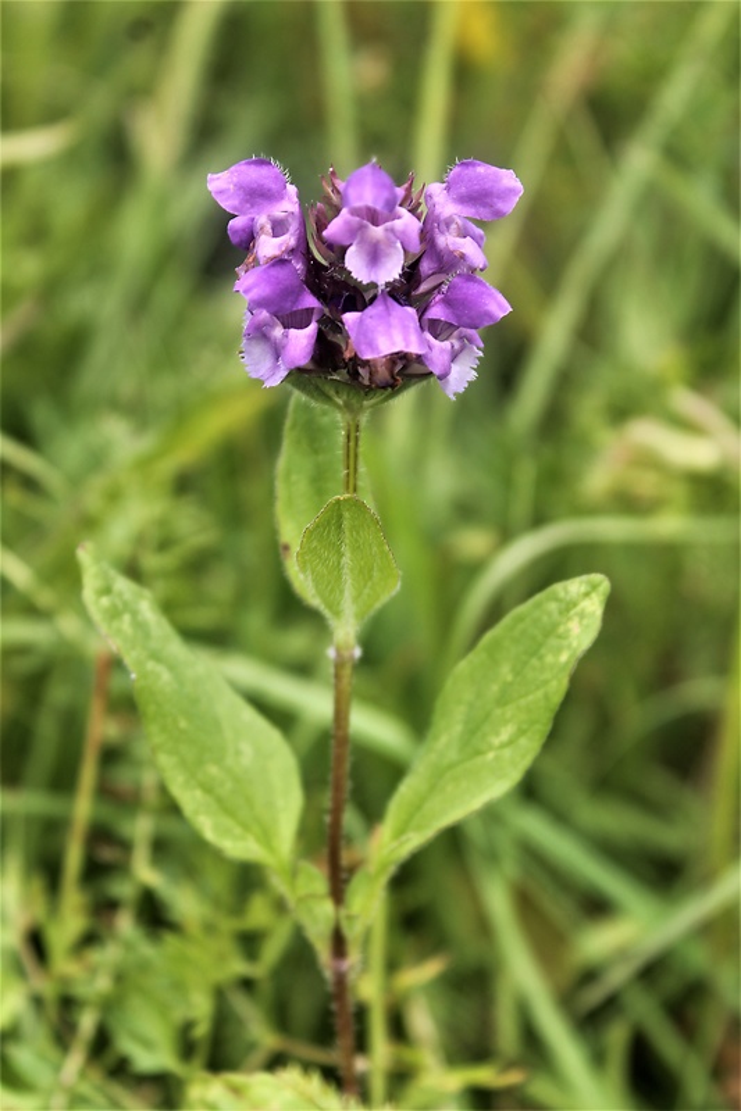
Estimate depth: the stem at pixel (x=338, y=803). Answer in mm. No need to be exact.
205 millimetres.
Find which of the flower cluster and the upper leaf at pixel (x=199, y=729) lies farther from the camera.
The upper leaf.
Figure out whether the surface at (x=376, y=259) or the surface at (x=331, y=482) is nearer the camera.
The surface at (x=376, y=259).
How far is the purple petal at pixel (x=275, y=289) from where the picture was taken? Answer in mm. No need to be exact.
176 millimetres.
